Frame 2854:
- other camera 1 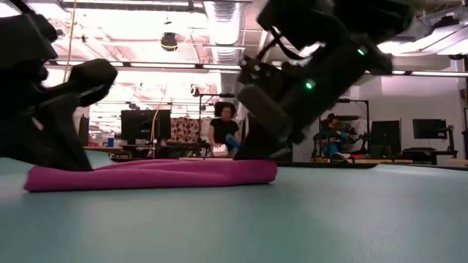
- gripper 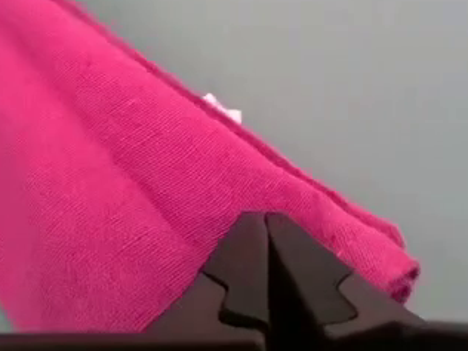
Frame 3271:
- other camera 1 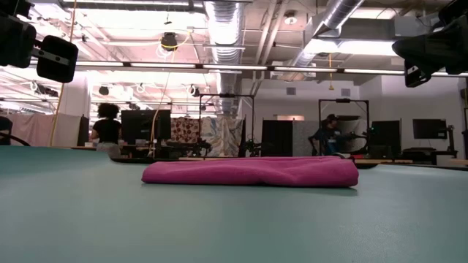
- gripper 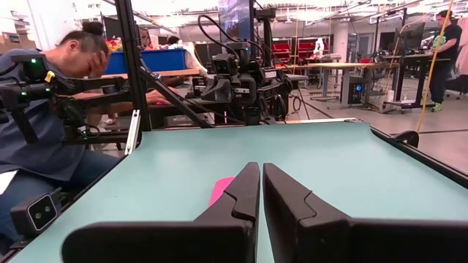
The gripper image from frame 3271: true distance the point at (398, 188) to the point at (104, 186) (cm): 58.7
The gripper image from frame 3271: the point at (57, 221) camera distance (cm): 38.3
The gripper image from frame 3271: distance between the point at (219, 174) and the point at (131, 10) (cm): 52.5
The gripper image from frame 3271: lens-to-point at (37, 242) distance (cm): 33.8
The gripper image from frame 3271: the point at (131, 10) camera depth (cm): 66.1
